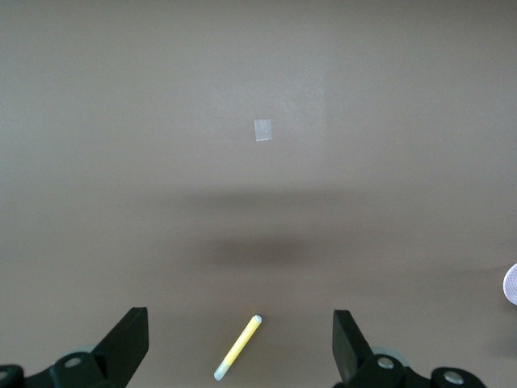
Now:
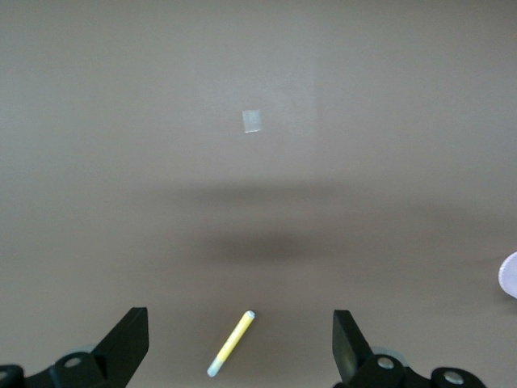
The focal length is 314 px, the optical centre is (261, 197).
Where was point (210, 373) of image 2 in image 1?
[216, 377]
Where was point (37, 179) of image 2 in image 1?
[53, 182]
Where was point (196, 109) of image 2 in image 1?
[209, 117]
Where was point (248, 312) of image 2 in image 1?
[255, 316]
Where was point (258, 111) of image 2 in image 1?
[269, 121]
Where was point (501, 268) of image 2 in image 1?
[505, 278]
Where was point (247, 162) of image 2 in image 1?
[258, 169]
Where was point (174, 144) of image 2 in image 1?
[187, 151]
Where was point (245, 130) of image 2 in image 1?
[257, 139]
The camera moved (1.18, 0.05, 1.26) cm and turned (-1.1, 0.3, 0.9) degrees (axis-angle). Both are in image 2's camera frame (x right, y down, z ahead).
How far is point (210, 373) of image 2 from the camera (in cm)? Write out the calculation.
In image 1: (216, 377)
Lens distortion: small
Without the rotation = (216, 377) rotated by (1.1, -0.3, -0.9) degrees = (218, 370)
Shift in x = 218 − 210 = 8 px, too small to triangulate
Depth ≈ 51.3 cm
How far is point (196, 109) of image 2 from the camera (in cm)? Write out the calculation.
In image 1: (209, 117)
Lens distortion: small
Without the rotation = (209, 117) rotated by (1.1, -0.3, -0.9) degrees = (206, 111)
Shift in x = 206 − 196 = 10 px
Pixels from centre = 206 − 261 = -55 px
Depth = (focal length × move right − pixels from centre × move ahead) / shift = (314 × 1.18 − (-55) × 1.26) / 10 = (370.52 − (-69.3)) / 10 = 439.82 / 10 = 44.0 cm
